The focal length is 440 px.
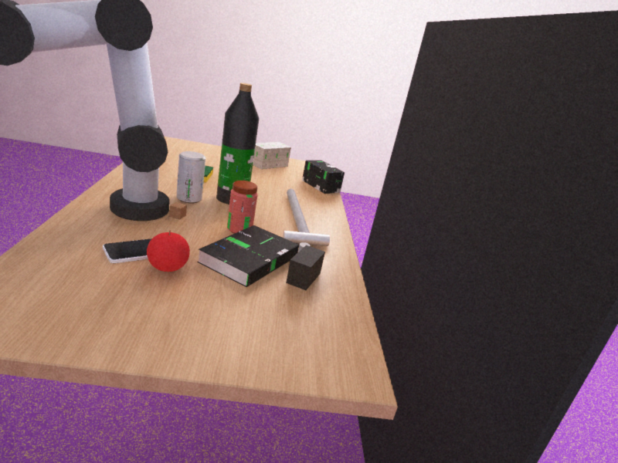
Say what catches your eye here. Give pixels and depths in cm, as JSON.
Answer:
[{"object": "hammer", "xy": [302, 225], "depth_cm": 108.3}, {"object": "box", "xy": [271, 155], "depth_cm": 152.4}, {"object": "book", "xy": [248, 255], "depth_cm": 88.5}, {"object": "can", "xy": [190, 177], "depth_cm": 110.7}]

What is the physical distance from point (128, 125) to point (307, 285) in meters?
0.507

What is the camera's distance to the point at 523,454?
26.60 inches

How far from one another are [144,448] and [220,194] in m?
0.835

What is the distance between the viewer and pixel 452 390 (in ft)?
3.062

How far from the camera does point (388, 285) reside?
1503 millimetres

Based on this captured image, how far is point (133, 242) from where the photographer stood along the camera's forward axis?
0.889 m

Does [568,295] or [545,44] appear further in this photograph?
[545,44]

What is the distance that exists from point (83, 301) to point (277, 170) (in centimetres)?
93.6

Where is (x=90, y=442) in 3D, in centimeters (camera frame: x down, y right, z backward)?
(64.5, -66.7, -133.8)

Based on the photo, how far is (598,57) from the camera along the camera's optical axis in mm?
648

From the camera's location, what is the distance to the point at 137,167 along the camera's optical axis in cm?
95.1

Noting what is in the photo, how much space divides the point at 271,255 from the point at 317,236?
0.572ft

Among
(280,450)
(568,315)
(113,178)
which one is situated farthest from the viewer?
(280,450)

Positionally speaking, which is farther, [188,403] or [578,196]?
[188,403]

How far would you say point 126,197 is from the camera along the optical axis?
1.004m

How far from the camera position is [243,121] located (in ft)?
3.583

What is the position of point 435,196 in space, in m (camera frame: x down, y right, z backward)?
(-0.096, 0.347, -1.202)
